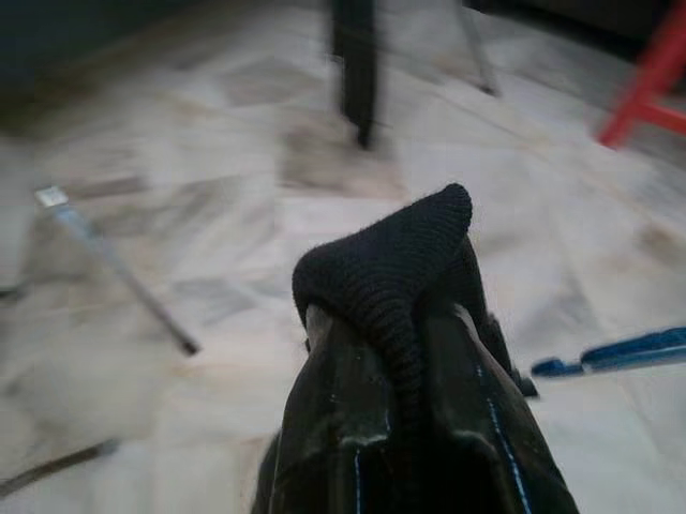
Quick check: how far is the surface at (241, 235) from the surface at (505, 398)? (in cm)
98.5 cm
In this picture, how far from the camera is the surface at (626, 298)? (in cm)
84.9 cm
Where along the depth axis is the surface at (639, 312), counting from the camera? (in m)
0.833 m
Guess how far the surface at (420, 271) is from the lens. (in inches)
3.2 in
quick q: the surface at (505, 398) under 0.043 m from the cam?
no
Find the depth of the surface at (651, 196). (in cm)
98.3 cm
